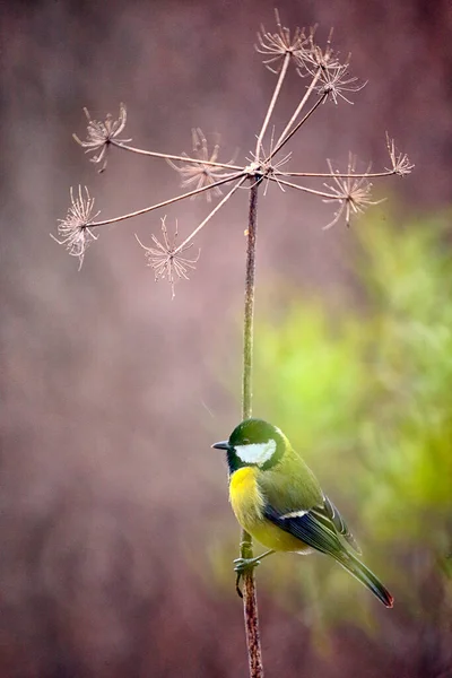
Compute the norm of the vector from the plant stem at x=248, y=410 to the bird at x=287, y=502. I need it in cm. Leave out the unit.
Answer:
20.2
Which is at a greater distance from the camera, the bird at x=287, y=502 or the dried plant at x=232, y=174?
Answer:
bird
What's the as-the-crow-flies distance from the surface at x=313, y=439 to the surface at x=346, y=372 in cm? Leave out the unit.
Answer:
5.8
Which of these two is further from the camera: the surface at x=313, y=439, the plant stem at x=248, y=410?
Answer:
surface at x=313, y=439
